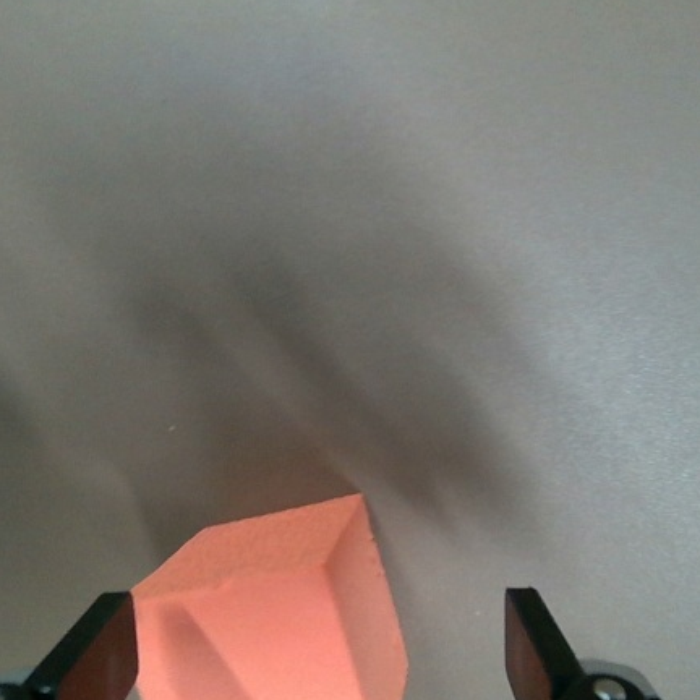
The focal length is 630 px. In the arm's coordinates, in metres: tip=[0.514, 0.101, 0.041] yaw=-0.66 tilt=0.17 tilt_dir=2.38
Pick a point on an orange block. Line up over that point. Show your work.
Orange block: at (271, 640)
Where the gripper would land: (322, 600)
Gap right in the image ~ -0.009 m
Gap up in the image ~ -0.005 m
Image right, in the arm's axes = (cos(yaw), sin(yaw)) = (cos(-0.66), sin(-0.66)) = (0.790, -0.613)
Image up, in the arm's axes = (-sin(yaw), cos(yaw)) = (0.613, 0.790)
Move = gap right * image right + gap up * image up = -0.009 * (0.790, -0.613) + (-0.005) * (0.613, 0.790) = (-0.010, 0.002) m
Goal = tip + move = (0.514, 0.101) + (-0.010, 0.002) = (0.504, 0.103) m
Length of the move = sqrt((-0.010)**2 + 0.002**2) = 0.010 m
Lined up before moving (within 0.02 m)? 0.010 < 0.02, so yes
